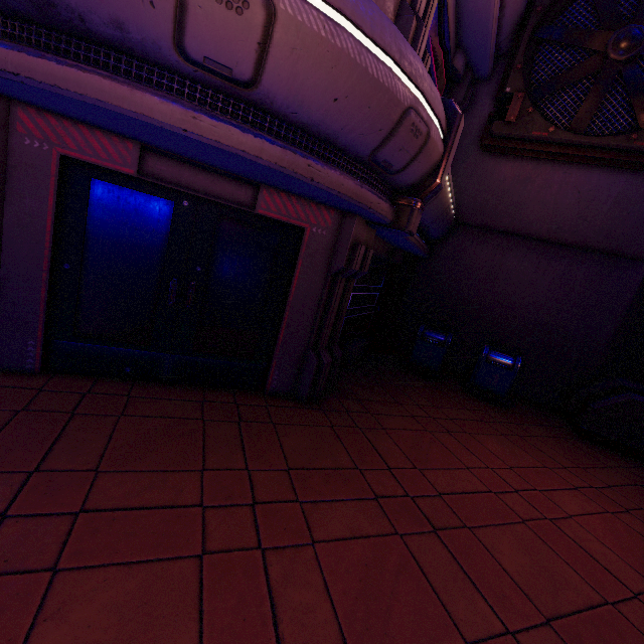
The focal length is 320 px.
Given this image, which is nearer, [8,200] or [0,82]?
[0,82]

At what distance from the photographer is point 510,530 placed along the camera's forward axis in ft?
11.5

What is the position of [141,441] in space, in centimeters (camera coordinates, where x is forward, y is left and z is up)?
(332, 186, -123)

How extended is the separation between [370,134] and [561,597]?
469cm

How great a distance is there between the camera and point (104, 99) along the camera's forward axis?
2551 millimetres

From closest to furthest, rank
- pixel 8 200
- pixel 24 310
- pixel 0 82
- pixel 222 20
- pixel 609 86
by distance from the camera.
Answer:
1. pixel 222 20
2. pixel 0 82
3. pixel 8 200
4. pixel 24 310
5. pixel 609 86

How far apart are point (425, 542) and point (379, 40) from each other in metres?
4.63

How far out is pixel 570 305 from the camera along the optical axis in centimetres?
806

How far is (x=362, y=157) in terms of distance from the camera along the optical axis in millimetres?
3619

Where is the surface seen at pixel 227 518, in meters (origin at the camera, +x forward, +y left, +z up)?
(2.71, 0.79, -1.66)

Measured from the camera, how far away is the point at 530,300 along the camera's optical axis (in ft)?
27.6

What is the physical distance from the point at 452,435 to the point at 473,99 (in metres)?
8.62

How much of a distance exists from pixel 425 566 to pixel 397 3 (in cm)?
623

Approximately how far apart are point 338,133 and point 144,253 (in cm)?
273

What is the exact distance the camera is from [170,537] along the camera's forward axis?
7.95ft

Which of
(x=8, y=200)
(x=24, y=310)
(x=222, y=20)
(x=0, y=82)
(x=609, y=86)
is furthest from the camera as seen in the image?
(x=609, y=86)

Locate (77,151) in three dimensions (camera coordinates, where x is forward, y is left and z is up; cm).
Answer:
(346, 262, 183)

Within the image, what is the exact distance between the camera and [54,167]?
3.44 m

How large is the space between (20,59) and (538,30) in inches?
384

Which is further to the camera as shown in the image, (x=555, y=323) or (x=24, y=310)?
(x=555, y=323)

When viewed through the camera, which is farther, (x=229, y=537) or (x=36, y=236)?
(x=36, y=236)

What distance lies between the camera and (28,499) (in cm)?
241

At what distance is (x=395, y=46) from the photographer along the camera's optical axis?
302 centimetres
